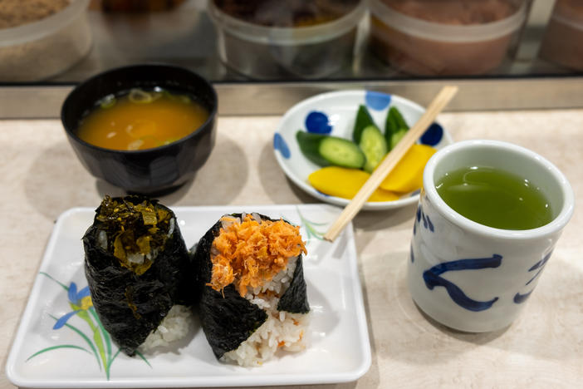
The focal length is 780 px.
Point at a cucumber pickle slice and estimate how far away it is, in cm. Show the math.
Pixel: (330, 150)
Edges: (296, 138), (364, 160)
Size in the image = √((364 − 296)² + (160 − 138)²) = 71 px
Real size ≈ 4.7 cm
Distance from the camera = focal length × real size ÷ size in the image = 780 × 4.7 ÷ 71 = 51.6 cm
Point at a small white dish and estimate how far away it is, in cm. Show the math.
Pixel: (341, 125)
Edges: (273, 142), (438, 124)
Size in the image = √((438 − 273)² + (142 − 124)²) = 166 px
Real size ≈ 11.5 cm
Distance from the camera = focal length × real size ÷ size in the image = 780 × 11.5 ÷ 166 = 54.0 cm
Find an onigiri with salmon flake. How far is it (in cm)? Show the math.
Pixel: (252, 288)
Edges: (247, 214), (257, 365)
Size in the image = √((257 − 247)² + (365 − 214)²) = 151 px
Real size ≈ 7.6 cm
Distance from the camera = focal length × real size ÷ size in the image = 780 × 7.6 ÷ 151 = 39.3 cm
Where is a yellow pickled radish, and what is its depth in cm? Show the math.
Pixel: (345, 183)
Edges: (309, 175), (398, 196)
Size in the image = √((398 − 309)² + (196 − 175)²) = 91 px
Real size ≈ 5.7 cm
Distance from the camera = focal length × real size ÷ size in the image = 780 × 5.7 ÷ 91 = 48.9 cm
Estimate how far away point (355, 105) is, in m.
0.555
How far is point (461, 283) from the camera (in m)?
0.393
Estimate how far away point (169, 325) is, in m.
0.407
